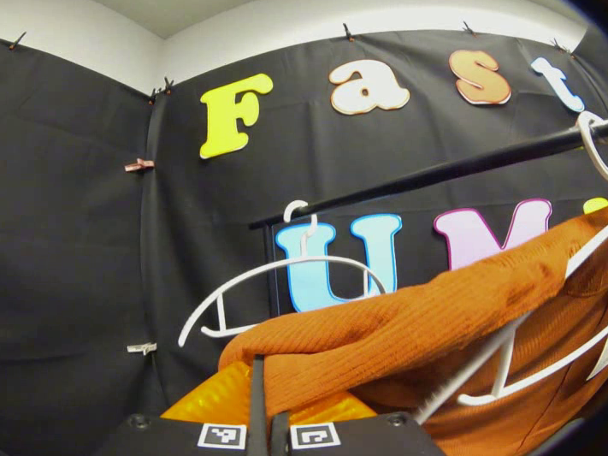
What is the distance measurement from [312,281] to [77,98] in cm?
109.4

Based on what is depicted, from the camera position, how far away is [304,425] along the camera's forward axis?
0.066 metres

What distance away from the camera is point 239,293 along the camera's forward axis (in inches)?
29.73

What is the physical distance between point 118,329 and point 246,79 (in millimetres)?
1108

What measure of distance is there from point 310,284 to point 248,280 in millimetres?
184

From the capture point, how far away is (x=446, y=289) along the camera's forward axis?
0.108 m

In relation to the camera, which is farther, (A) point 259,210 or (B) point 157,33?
(B) point 157,33

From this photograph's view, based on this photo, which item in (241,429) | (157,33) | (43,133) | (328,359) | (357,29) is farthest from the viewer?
(157,33)

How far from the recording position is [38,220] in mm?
474

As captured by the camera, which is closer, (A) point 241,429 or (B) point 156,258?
(A) point 241,429

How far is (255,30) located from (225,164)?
973 millimetres

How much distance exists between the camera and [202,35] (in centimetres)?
122.0

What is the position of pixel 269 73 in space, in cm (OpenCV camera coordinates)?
(-10.7, -66.4, 87.7)

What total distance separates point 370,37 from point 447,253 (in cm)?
88.6

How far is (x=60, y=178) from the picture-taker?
1.855 ft

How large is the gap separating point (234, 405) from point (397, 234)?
2.113 feet

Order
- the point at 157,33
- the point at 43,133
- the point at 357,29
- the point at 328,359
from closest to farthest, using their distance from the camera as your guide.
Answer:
the point at 328,359
the point at 43,133
the point at 357,29
the point at 157,33

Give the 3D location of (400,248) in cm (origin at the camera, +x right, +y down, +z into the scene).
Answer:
(24.4, 5.8, 65.8)

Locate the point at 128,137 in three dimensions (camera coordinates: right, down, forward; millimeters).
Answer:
(-686, -420, 874)

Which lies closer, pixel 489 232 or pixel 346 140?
pixel 489 232

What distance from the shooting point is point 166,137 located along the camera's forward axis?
95.2 centimetres

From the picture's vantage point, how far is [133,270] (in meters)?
0.774

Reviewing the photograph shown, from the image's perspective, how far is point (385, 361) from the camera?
3.75 inches
